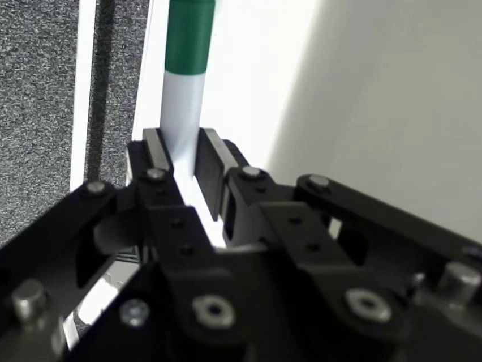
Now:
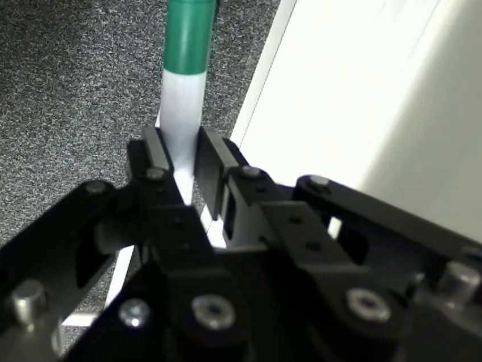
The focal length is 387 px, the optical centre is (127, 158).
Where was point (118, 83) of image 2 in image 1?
[30, 44]
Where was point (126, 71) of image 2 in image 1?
[35, 30]
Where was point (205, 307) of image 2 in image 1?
on the gripper
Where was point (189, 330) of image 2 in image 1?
on the gripper
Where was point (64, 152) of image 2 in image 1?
out of view
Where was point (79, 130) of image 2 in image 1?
out of view
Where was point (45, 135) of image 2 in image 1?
out of view
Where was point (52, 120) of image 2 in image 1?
out of view
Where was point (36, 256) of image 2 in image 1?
on the gripper
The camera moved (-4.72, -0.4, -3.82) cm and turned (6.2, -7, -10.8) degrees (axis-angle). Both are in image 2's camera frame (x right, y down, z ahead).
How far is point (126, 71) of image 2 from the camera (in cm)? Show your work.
In image 1: (35, 30)
Lens distortion: small
Corrected for the turn = (35, 30) rotated by (-6.2, 7, 10.8) degrees = (106, 67)
Parallax in x = 106 − 126 = -20 px
Pixels from centre = 106 − 127 = -21 px
Depth = (focal length × move right − pixels from centre × move ahead) ÷ parallax = (387 × (-4.72) − (-21) × (-3.82)) ÷ (-20) = (-1826.64 − 80.22) ÷ (-20) = -1906.86 ÷ (-20) = 95.3 cm
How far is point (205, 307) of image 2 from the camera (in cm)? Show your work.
In image 1: it moves with the camera, so can't triangulate
Estimated depth ≈ 7.3 cm
